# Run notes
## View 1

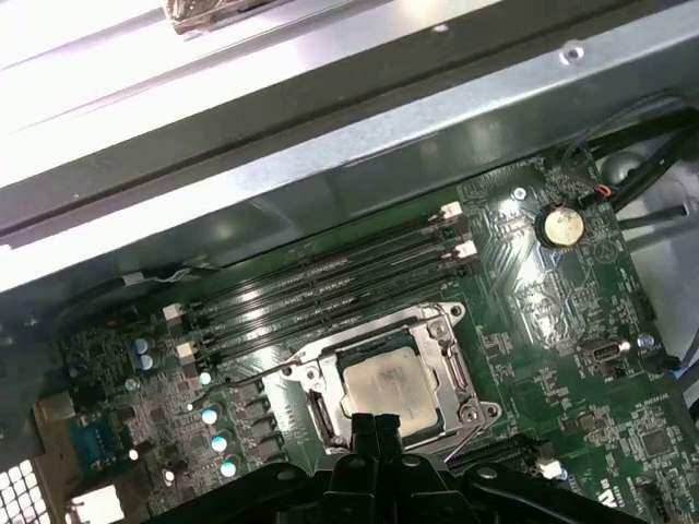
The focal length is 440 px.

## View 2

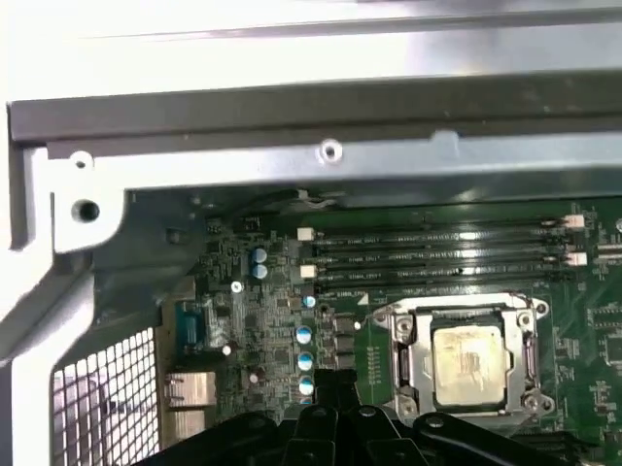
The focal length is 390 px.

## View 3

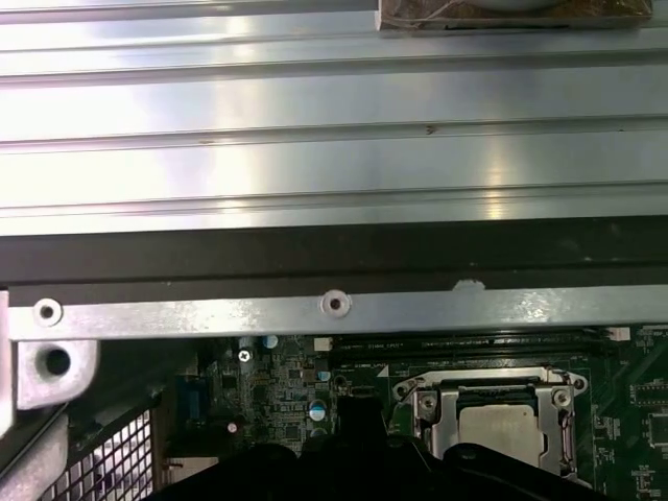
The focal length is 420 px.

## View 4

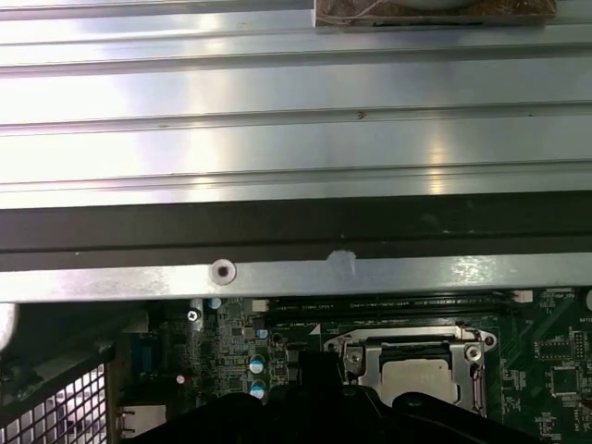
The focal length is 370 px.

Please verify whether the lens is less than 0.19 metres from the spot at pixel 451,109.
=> no
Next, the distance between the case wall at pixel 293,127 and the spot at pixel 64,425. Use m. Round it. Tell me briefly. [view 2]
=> They're about 0.11 metres apart.
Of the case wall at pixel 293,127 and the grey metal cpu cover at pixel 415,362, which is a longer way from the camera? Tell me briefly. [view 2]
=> The grey metal cpu cover is the farther one.
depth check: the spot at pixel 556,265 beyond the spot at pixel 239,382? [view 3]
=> no
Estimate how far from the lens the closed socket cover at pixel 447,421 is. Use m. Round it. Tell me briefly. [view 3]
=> I'd estimate 0.21 metres.
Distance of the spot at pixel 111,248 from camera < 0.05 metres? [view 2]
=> no
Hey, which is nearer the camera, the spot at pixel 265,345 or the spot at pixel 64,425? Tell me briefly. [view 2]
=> Looks like the spot at pixel 64,425.
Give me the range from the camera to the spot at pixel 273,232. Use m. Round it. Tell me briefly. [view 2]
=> The camera is 0.22 metres from the spot at pixel 273,232.
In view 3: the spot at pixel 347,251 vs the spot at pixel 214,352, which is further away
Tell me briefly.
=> The farther one is the spot at pixel 214,352.
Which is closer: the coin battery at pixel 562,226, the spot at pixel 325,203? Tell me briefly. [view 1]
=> The spot at pixel 325,203 is closest.
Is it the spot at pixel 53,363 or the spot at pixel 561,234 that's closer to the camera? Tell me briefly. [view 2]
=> The spot at pixel 53,363, by the look of it.
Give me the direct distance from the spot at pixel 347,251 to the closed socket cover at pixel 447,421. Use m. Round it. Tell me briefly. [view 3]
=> roughly 0.17 metres
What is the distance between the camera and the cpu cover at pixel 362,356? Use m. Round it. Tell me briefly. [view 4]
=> It's 0.21 metres away.
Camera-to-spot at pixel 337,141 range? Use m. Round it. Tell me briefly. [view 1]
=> 0.08 metres.
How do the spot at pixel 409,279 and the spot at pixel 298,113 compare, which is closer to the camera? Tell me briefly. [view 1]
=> Closer: the spot at pixel 298,113
